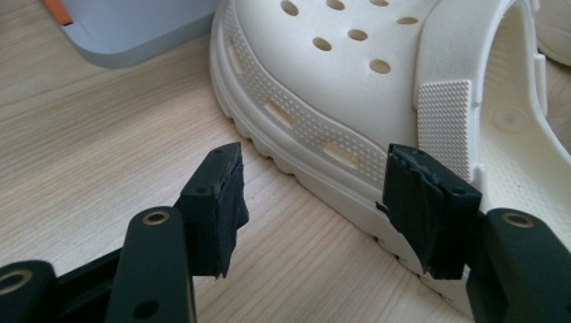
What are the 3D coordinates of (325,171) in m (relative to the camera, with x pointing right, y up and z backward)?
(0.020, -0.005, -0.147)

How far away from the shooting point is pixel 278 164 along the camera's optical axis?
0.546ft

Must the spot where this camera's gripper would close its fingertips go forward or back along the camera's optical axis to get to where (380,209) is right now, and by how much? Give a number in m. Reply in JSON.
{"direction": "forward", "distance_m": 0.030}

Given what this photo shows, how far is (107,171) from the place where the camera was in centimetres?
14.9

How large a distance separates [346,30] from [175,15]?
118 millimetres

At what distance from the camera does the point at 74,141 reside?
0.151 m

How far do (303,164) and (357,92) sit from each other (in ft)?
0.159

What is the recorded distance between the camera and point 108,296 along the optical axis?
62 millimetres

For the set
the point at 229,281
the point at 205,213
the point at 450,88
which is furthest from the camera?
the point at 229,281

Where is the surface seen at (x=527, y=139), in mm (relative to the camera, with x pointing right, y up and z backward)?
(130, 12, -156)

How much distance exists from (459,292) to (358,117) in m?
0.102

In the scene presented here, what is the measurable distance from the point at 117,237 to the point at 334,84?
12.3 cm

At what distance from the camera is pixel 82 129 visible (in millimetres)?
154

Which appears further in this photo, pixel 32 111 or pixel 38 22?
pixel 38 22

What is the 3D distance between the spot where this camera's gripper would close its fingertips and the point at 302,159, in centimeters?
3.9

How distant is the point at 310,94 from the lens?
12.9cm

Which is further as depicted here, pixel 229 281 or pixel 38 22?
pixel 38 22

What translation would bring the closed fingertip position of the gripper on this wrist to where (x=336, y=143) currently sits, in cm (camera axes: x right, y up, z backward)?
(1.3, 1.0, -2.3)

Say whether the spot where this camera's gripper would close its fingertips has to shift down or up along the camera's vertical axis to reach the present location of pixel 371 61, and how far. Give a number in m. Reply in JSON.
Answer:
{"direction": "up", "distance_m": 0.044}

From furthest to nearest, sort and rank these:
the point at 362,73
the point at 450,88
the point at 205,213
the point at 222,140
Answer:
the point at 222,140
the point at 362,73
the point at 450,88
the point at 205,213

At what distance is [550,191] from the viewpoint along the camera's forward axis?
157mm

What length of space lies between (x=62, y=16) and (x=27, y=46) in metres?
0.029

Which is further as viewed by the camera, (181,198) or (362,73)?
(362,73)

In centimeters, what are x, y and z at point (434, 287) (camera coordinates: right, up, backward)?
(8.1, -6.9, -15.9)

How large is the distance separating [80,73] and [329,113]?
0.477 ft

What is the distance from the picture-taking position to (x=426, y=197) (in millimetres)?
77

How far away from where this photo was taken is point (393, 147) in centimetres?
10.5
